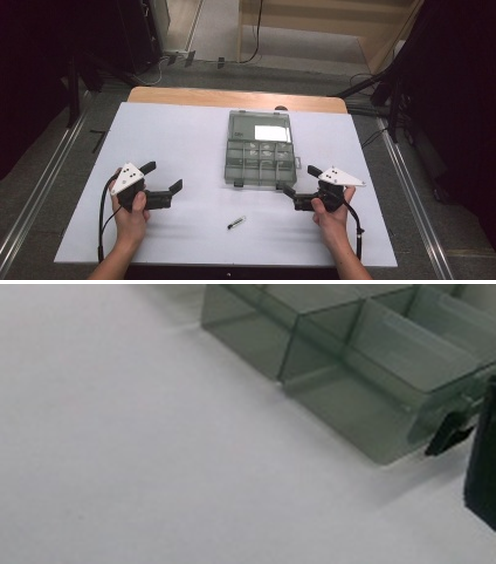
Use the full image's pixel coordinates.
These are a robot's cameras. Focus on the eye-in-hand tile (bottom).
How much distance separates the camera from the surface at (305, 378)? Roughly is fine. It's 10 in away.
Not the pixel distance, the real one: how far is the surface at (178, 368) from the box at (386, 321)? Roughly is fine. Roughly 4 in in a straight line.
Report the point-to-point distance between the surface at (305, 378) and the surface at (354, 295). Roughly is fine. Roughly 2 in.
I want to know how far the surface at (256, 437) is from the surface at (442, 533). Roughly is fine. Around 3 in.
Would you say the surface at (163, 523) is behind the box at (386, 321), depth-wise, from the camera's view? Yes or no? no
The surface at (178, 368) or the surface at (442, 533): which one is nearer the camera? It looks like the surface at (442, 533) is nearer.
